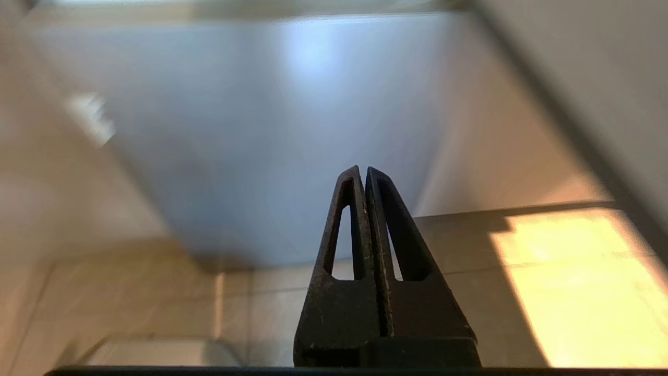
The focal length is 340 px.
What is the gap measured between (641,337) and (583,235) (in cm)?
32.1

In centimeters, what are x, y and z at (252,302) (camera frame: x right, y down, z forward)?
(-23.6, 33.3, 99.3)

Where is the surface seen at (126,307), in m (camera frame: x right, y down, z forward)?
(-0.600, 0.345, 0.976)

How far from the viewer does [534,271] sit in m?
1.05

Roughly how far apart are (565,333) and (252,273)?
927 millimetres

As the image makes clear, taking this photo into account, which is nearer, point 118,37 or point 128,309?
point 118,37

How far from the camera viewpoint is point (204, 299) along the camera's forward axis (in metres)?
1.00

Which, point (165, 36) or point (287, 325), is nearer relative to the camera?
point (165, 36)

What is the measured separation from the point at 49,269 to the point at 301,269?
764 mm

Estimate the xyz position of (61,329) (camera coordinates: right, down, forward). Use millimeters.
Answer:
(-754, 393, 938)

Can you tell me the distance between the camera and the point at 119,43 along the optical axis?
1.389ft

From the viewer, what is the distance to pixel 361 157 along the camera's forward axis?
660 millimetres

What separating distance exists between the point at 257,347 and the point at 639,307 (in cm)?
112.4

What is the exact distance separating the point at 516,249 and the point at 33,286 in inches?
58.85

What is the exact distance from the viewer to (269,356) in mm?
912

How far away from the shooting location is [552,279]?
1.04m

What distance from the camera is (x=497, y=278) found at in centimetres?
104.0

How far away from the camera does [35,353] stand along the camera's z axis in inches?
35.57

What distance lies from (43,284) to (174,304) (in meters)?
0.40

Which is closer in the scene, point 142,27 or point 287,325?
point 142,27

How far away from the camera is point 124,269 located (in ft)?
3.41
